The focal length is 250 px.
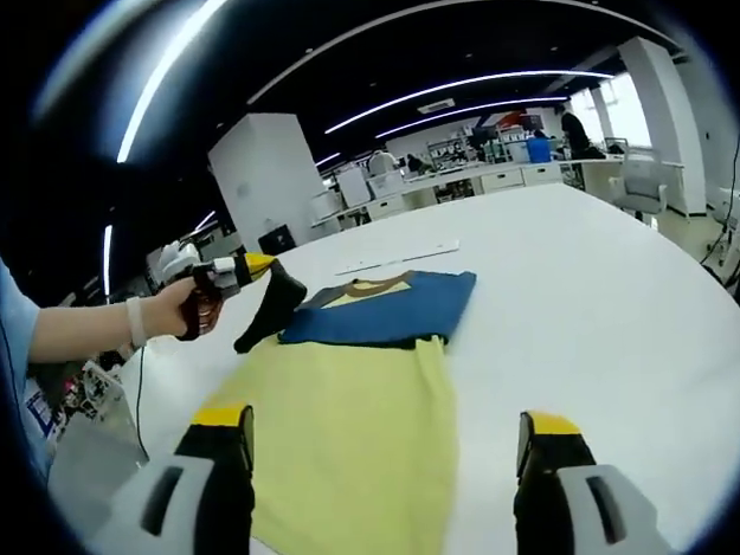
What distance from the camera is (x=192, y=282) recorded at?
0.28 meters

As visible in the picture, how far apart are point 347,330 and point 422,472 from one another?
22.2 centimetres

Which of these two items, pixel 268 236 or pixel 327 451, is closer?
pixel 327 451

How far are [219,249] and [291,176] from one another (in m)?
3.20

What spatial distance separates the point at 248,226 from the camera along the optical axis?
3.02 m

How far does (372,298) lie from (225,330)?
0.43 m

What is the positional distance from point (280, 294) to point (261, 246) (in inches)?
108.27

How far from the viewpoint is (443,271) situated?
40.4 cm

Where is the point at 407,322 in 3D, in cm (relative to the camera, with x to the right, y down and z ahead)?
(4.5, 5.3, 29.1)

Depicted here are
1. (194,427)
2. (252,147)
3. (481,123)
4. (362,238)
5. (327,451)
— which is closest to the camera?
(194,427)

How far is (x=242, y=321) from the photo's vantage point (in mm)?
571

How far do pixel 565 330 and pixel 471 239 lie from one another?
1.106ft

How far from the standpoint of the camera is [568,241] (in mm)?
325

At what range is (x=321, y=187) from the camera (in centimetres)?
342.9

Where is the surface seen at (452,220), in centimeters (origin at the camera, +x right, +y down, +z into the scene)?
(23.8, -16.8, 68.8)

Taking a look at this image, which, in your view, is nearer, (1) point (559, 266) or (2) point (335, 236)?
(1) point (559, 266)

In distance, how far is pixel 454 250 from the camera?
473 mm

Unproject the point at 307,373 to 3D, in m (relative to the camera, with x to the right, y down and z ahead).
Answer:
(-0.076, 0.114, 0.279)

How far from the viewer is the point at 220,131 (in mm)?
2569

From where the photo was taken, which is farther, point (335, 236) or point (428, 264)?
point (335, 236)

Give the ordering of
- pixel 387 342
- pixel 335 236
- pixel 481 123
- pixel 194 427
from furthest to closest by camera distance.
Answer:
pixel 481 123
pixel 335 236
pixel 387 342
pixel 194 427

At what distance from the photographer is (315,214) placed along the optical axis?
2797mm

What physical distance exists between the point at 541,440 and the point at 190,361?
66.0cm
